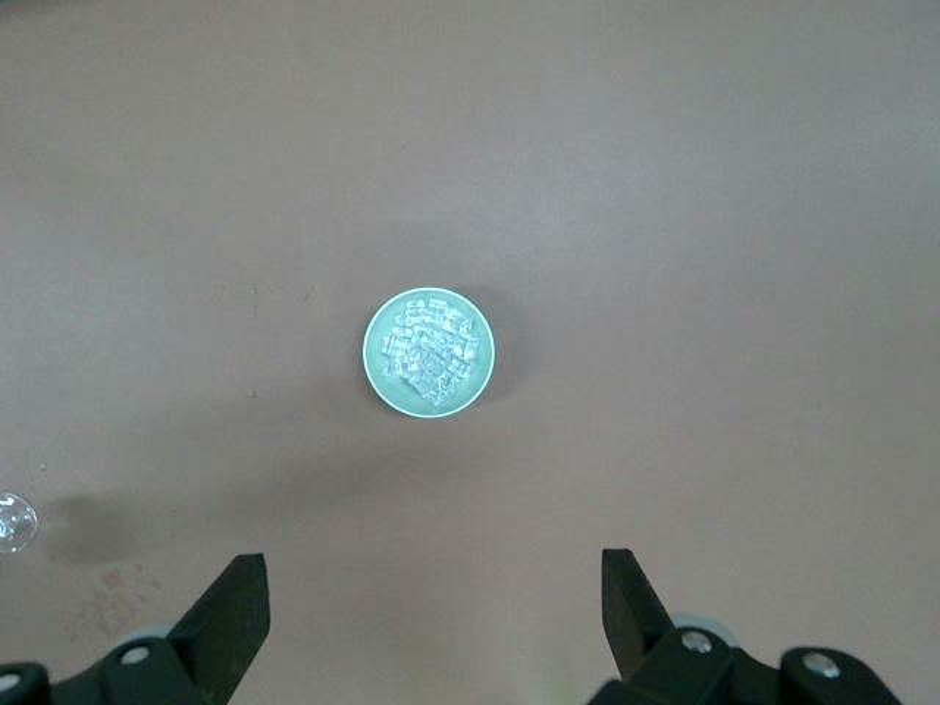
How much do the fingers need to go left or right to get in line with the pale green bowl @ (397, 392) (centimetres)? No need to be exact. Left 7 centimetres
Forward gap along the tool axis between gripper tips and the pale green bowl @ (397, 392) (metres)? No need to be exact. Approximately 0.44 metres
